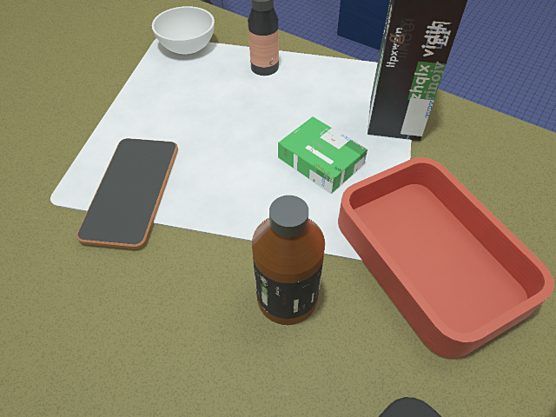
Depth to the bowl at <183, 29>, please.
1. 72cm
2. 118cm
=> 1. 72cm
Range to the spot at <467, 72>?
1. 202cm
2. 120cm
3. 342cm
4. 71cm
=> 1. 202cm
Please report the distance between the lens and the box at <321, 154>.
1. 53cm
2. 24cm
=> 1. 53cm
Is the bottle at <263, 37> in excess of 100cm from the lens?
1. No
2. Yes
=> 1. No
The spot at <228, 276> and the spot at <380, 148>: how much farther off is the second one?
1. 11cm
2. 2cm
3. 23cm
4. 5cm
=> 1. 11cm
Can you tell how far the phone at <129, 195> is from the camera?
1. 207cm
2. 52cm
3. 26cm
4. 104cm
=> 2. 52cm
